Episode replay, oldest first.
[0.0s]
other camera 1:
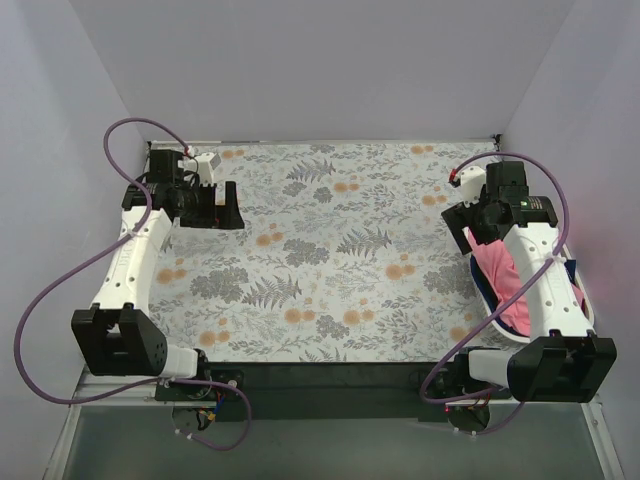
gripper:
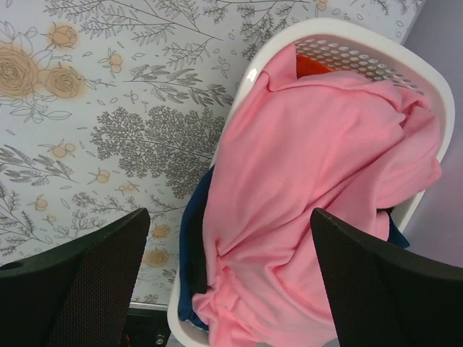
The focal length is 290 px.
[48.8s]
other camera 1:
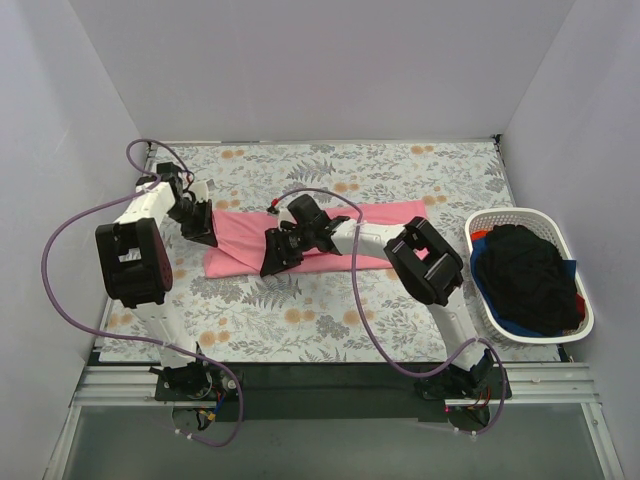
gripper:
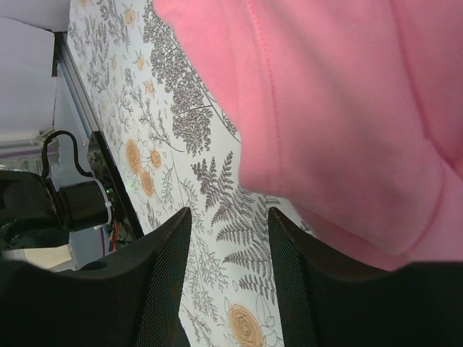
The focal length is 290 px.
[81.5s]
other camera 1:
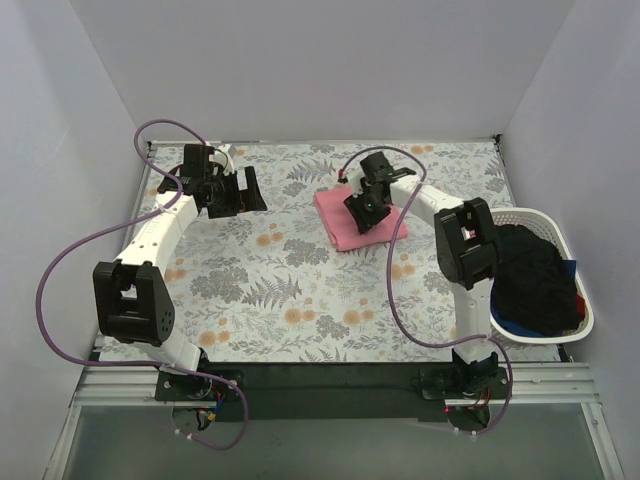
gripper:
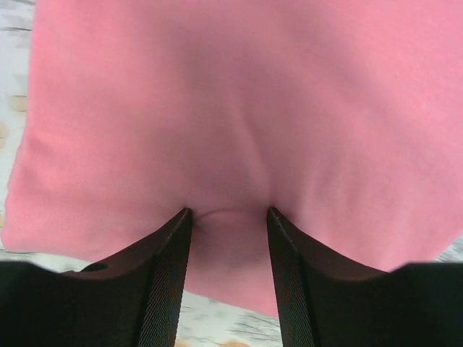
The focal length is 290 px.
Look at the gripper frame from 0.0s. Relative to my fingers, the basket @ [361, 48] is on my right.
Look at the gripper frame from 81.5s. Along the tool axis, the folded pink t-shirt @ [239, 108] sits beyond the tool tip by 27 mm.
